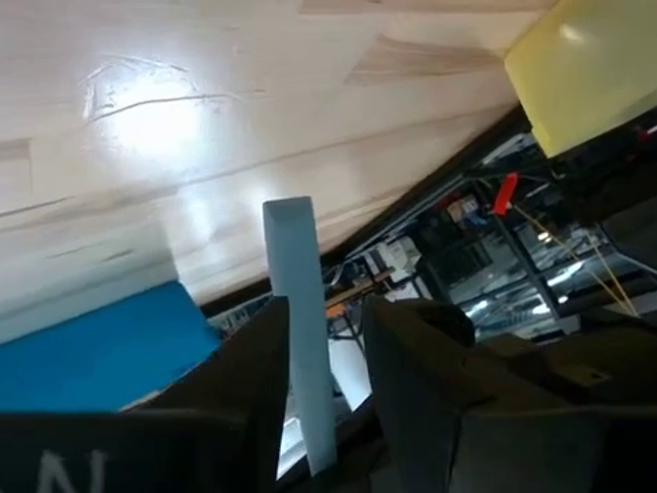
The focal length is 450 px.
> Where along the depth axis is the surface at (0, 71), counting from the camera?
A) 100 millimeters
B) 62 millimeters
A
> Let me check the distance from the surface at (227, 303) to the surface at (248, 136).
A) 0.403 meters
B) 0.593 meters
A
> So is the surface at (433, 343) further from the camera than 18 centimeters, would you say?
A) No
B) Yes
A
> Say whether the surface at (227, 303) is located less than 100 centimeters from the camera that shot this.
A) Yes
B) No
A
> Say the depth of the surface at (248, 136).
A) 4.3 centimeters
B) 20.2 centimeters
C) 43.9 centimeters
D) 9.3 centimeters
B
